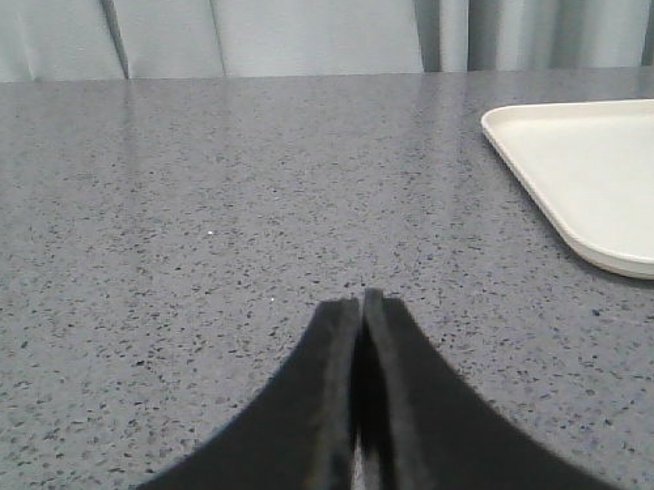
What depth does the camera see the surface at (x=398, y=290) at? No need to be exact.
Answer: 275 millimetres
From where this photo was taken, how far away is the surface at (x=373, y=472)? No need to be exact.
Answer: 95 millimetres
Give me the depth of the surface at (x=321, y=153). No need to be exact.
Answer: 419 millimetres
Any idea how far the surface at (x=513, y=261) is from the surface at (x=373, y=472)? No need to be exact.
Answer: 211 millimetres
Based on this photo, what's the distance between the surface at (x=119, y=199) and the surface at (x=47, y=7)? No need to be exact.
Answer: 299 millimetres
